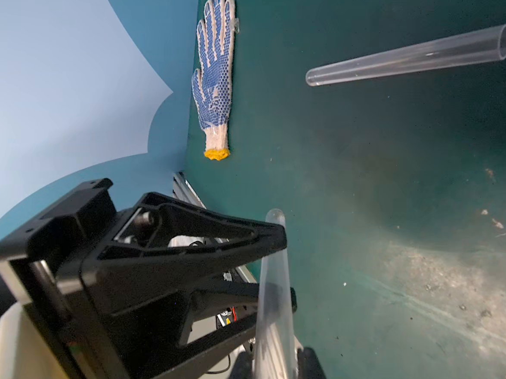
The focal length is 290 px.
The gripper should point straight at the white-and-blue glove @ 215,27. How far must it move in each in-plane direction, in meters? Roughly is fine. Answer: 0.08 to the left, then 0.11 up
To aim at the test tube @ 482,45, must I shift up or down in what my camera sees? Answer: up
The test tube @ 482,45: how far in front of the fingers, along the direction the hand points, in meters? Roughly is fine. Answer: 0.11
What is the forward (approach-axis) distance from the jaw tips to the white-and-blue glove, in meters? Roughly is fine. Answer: 0.40
